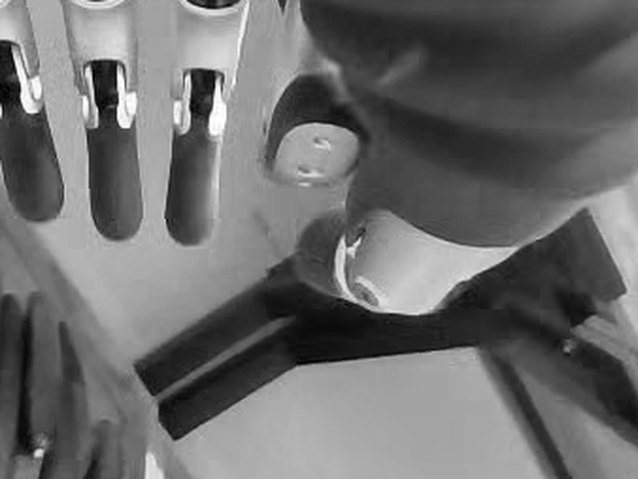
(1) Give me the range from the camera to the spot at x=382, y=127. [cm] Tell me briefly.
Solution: Approximately 8.7 centimeters.
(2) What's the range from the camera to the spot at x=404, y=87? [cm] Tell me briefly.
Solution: I'd estimate 7.4 centimeters.
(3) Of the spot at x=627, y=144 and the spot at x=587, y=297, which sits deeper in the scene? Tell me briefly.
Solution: The spot at x=587, y=297.
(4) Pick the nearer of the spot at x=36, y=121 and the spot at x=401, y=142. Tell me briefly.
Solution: the spot at x=401, y=142
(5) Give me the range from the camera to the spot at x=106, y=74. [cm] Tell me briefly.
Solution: 12.8 centimeters.
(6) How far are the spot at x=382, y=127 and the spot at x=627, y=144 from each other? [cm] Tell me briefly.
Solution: It comes to 3.0 centimeters.
